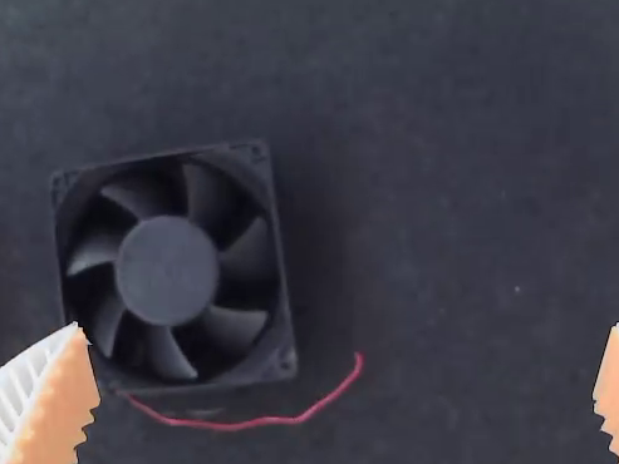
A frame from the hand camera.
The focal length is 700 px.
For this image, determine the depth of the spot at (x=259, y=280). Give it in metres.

Around 0.267 metres

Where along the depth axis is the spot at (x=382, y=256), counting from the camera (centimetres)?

Around 29.1 centimetres

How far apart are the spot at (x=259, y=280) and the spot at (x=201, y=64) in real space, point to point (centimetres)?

Around 10.4 centimetres

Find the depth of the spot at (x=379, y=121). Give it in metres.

Around 0.296 metres

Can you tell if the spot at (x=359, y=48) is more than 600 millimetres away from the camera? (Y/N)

N

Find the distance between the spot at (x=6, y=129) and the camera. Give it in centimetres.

Around 29.8 centimetres

